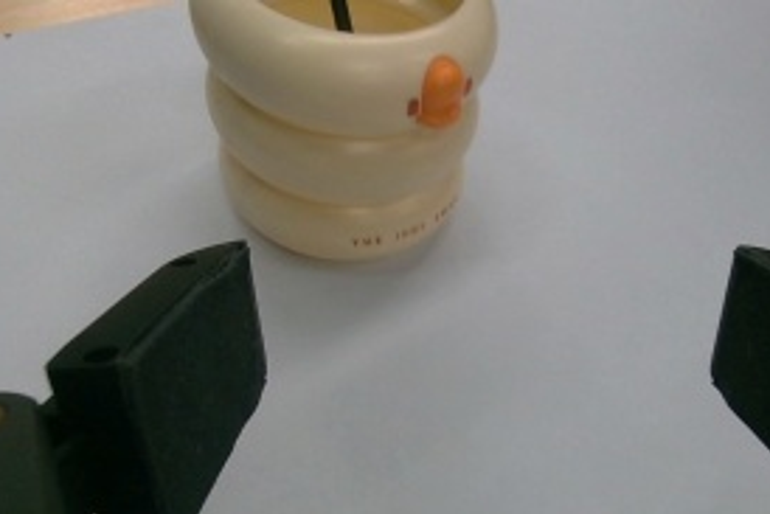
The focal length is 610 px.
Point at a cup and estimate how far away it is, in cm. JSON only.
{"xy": [344, 119], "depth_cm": 18.7}
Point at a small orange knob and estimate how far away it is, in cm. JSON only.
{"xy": [436, 91], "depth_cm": 18.6}
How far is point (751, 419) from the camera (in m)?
0.097
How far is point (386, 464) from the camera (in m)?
0.212
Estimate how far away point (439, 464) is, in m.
0.215
